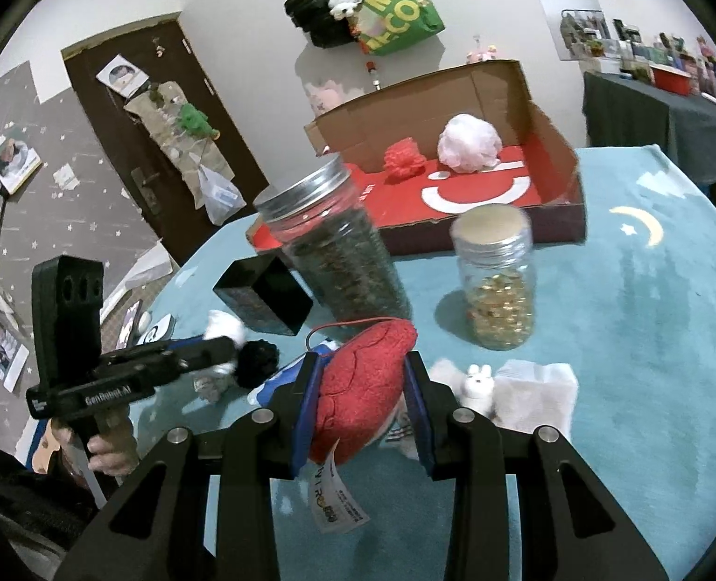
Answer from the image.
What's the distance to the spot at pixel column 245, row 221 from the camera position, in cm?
I'd estimate 65.9 cm.
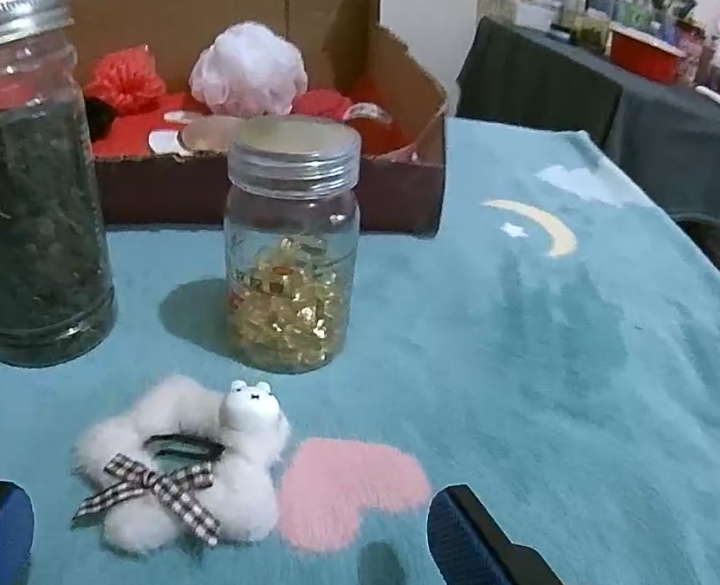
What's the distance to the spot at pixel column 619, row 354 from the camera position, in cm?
I'd estimate 21.4 cm.
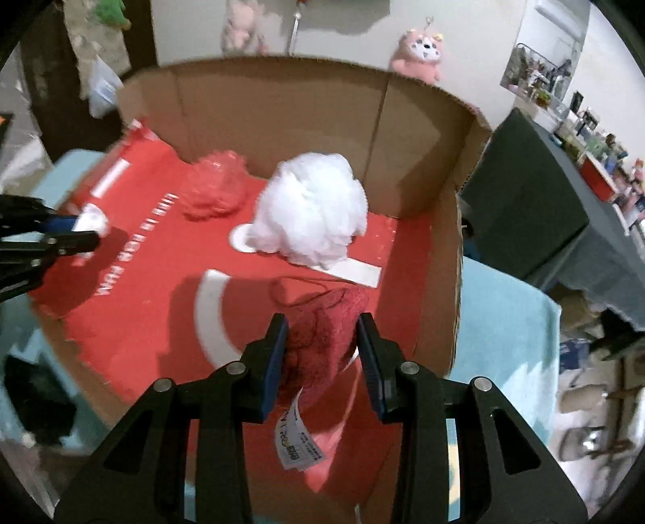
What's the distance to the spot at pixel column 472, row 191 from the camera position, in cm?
I'd estimate 95.1 cm.
